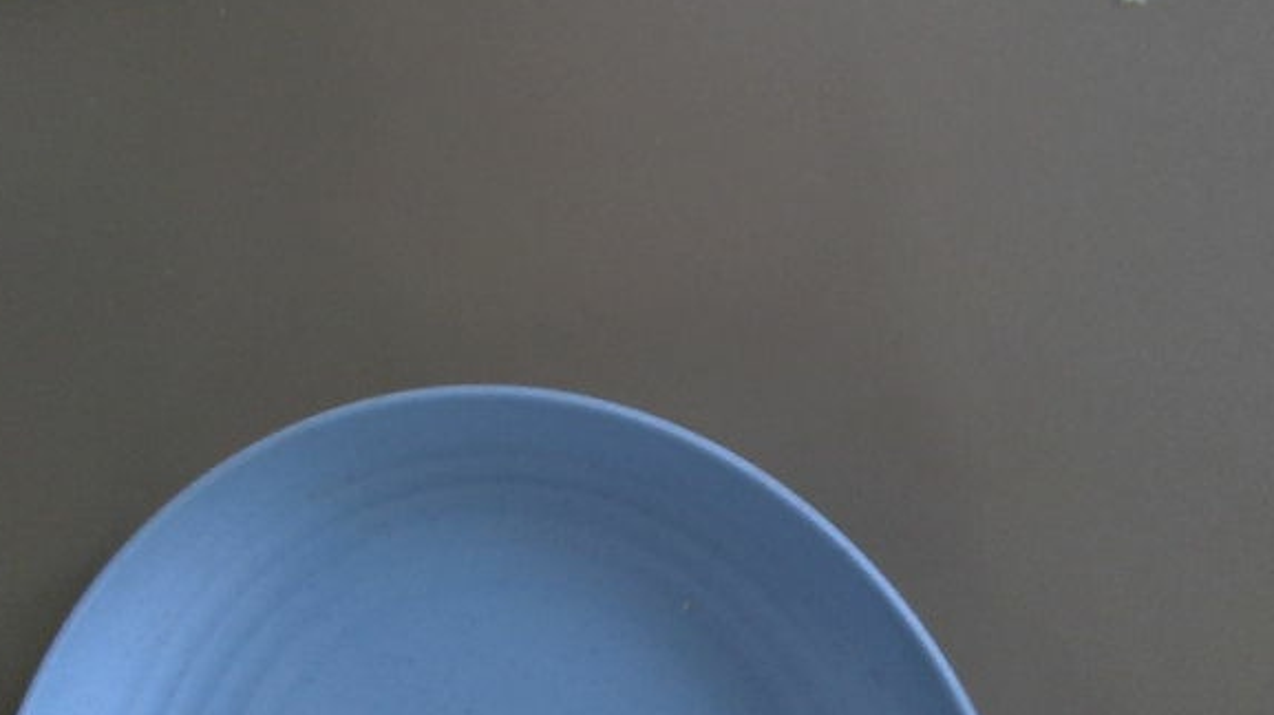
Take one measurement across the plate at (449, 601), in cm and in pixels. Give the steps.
Real span ~ 17.7 cm
Edge pixels: (80, 603), (901, 603)
Apparent span = 901 - 80 = 821 px
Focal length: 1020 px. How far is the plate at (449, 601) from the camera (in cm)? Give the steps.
Distance = focal length * real span / apparent span = 1020 * 17.7 / 821 = 22.0 cm
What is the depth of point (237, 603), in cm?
23.9
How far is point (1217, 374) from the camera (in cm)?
23.4
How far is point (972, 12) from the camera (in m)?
0.258
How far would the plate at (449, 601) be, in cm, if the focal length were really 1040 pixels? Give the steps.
Distance = focal length * real span / apparent span = 1040 * 17.7 / 821 = 22.4 cm
